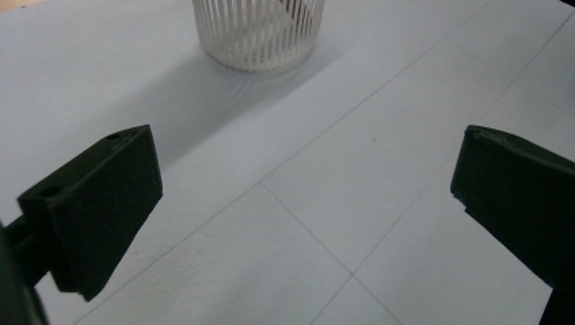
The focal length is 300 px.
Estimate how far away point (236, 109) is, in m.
0.26
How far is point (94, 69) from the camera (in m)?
0.26
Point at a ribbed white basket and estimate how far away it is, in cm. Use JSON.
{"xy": [258, 33], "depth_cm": 24.4}
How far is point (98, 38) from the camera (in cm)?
28.3
